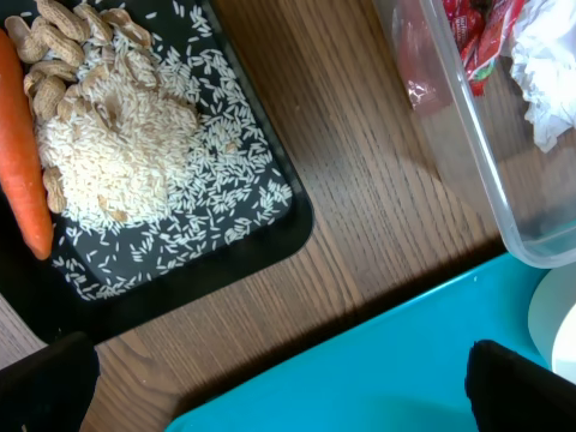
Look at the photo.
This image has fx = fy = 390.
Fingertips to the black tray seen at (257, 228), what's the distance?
About 168 millimetres
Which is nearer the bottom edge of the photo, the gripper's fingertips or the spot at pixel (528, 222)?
The gripper's fingertips
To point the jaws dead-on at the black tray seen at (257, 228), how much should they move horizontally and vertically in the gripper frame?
17 millimetres to the left / 49 millimetres down
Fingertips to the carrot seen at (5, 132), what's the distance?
About 208 millimetres
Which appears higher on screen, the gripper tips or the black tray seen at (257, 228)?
The black tray seen at (257, 228)
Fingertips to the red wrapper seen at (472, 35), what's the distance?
About 198 millimetres
